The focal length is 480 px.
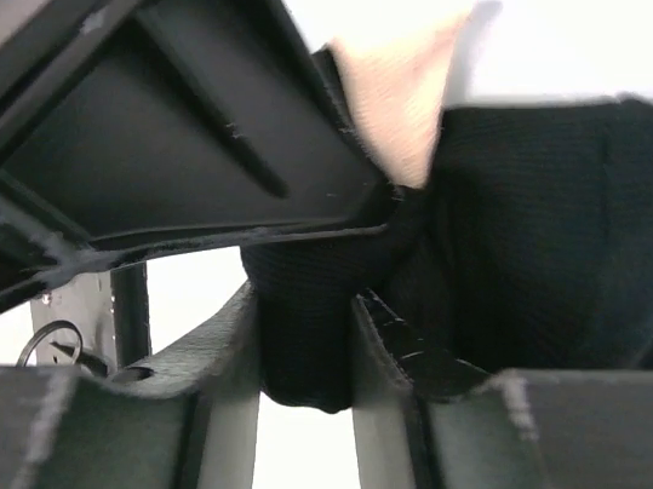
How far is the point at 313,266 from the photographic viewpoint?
4.85 inches

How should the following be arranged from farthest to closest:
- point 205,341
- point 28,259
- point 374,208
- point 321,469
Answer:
point 321,469
point 374,208
point 205,341
point 28,259

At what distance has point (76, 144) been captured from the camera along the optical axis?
7.5 centimetres

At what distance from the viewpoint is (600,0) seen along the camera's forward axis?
0.351 feet

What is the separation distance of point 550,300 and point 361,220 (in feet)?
0.156

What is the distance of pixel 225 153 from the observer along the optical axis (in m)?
0.092

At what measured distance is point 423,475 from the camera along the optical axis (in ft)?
0.201

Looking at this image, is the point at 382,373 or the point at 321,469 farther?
the point at 321,469

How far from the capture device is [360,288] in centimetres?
12.9

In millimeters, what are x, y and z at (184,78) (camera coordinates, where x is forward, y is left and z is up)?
(79, 24, 28)

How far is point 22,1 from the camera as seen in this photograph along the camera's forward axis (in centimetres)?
6.3

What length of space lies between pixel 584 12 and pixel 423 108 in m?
0.042

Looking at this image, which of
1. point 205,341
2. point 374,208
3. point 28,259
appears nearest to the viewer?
point 28,259

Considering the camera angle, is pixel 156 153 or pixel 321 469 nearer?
pixel 156 153

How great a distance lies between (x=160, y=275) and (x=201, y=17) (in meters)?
0.177

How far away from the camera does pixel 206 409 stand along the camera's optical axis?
68 mm

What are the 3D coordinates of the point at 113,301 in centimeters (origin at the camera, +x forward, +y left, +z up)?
(26.8, 12.3, -3.3)

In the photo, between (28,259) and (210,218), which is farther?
(210,218)

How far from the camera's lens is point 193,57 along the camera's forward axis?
0.262ft

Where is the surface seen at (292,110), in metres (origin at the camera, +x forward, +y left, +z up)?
(0.097, 0.007, 0.028)

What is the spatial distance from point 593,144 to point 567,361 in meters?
0.050

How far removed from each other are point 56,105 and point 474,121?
9.4cm

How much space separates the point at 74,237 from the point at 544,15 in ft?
0.378
